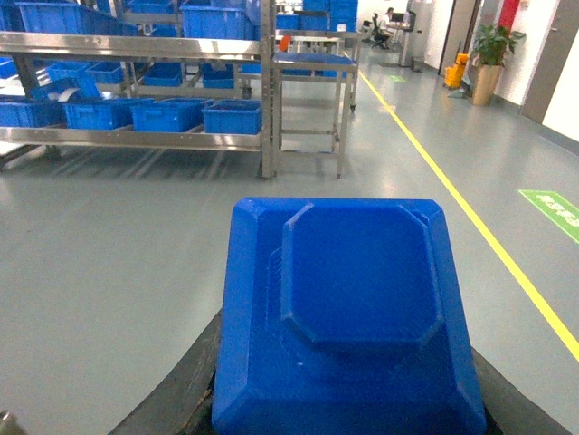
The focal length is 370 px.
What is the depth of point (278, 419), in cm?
6.1
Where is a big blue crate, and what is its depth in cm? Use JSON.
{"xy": [149, 120], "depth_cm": 234.1}
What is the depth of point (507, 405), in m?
0.065
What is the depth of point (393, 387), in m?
0.062
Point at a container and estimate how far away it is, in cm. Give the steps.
Position in the image: (19, 112)
Endpoints: (32, 101), (32, 127)
Size in pixels = 127 - 101 = 26 px
Physical size ~ 16.2 cm
Distance = focal length * physical size / size in pixels = 370 * 16.2 / 26 = 230.5 cm
